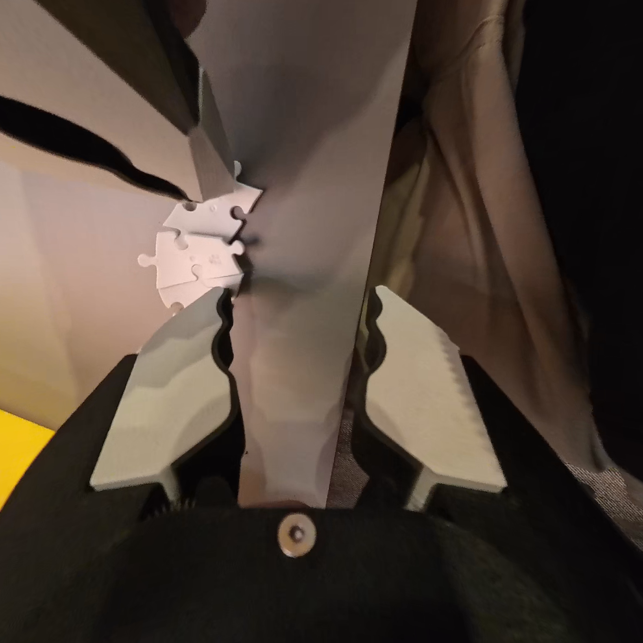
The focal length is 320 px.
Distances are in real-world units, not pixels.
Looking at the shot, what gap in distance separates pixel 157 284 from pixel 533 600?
0.15m

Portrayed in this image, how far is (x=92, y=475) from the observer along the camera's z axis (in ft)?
0.19

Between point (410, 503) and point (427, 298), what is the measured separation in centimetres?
12.4

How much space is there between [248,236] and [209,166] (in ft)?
0.17

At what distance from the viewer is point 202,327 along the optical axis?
0.10 metres

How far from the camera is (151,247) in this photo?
13.7cm

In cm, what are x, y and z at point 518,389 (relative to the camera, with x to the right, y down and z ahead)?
(10.1, 3.4, 17.4)

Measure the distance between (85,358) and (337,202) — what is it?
15.0 cm

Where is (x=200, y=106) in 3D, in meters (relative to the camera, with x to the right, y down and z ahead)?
(-0.024, -0.043, 0.061)

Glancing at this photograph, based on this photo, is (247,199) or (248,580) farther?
(247,199)

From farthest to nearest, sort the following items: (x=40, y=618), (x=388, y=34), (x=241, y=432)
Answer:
(x=388, y=34) > (x=241, y=432) > (x=40, y=618)

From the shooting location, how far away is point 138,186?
0.09m

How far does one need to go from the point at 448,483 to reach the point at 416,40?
0.21 metres

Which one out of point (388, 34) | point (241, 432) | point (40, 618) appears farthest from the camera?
point (388, 34)

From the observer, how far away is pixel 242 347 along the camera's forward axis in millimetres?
153

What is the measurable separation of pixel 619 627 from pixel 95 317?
0.621ft

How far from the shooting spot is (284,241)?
0.14 m

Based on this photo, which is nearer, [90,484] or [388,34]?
[90,484]

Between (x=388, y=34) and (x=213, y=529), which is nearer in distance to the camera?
(x=213, y=529)

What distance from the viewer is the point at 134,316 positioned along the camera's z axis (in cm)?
14.9

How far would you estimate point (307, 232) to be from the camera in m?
0.13

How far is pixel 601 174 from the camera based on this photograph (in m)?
0.11

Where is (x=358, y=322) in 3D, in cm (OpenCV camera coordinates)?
(1.6, 0.0, 14.7)
